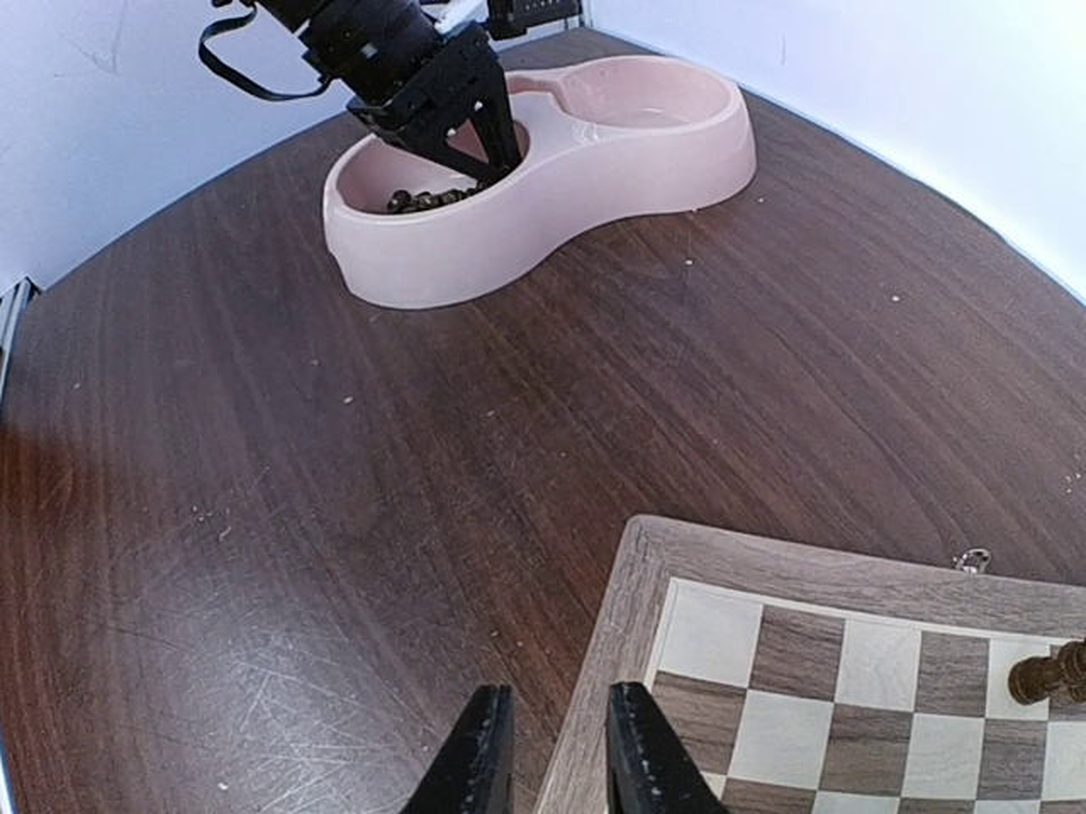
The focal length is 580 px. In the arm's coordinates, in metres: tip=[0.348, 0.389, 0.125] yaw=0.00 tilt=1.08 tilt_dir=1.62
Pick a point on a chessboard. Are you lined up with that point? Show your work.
Chessboard: at (835, 685)
Spot straight below the gripper: (589, 743)
Offset right in the image ≈ 0.082 m
Offset up in the image ≈ 0.010 m
Image right, in the arm's axes = (cos(yaw), sin(yaw)) = (cos(0.00), sin(0.00)) = (1.000, 0.000)
Image up, in the arm's axes = (-sin(yaw), cos(yaw)) = (0.000, 1.000)
Move = offset right * image right + offset up * image up = 0.082 * (1.000, 0.000) + 0.010 * (0.000, 1.000) = (0.082, 0.010) m
New position = tip + move = (0.348, 0.389) + (0.082, 0.010) = (0.430, 0.399) m
Length of the move = sqrt(0.082^2 + 0.010^2) = 0.083 m
Lined up (within 0.02 m)? 0.083 >= 0.02, so no
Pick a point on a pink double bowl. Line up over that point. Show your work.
Pink double bowl: at (628, 136)
Spot straight below the gripper: (589, 743)
Offset right in the image ≈ 0.041 m
Offset up in the image ≈ 0.300 m
Image right, in the arm's axes = (cos(yaw), sin(yaw)) = (cos(0.00), sin(0.00)) = (1.000, 0.000)
Image up, in the arm's axes = (-sin(yaw), cos(yaw)) = (0.000, 1.000)
Move = offset right * image right + offset up * image up = 0.041 * (1.000, 0.000) + 0.300 * (0.000, 1.000) = (0.041, 0.300) m
New position = tip + move = (0.348, 0.389) + (0.041, 0.300) = (0.389, 0.689) m
Length of the move = sqrt(0.041^2 + 0.300^2) = 0.303 m
Lined up before moving (within 0.02 m)? 0.303 >= 0.02, so no
